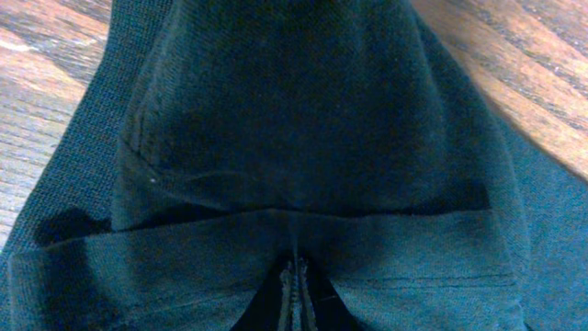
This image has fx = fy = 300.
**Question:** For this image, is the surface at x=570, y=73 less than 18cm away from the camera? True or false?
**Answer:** true

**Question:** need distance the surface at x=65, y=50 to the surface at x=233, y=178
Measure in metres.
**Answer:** 0.052m

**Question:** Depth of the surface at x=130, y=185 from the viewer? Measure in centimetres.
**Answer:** 7.9cm

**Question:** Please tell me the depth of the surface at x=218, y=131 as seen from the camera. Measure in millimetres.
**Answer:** 81mm

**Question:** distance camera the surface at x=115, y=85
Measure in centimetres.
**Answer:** 7.4cm

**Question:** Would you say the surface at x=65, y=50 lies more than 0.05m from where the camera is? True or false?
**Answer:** true

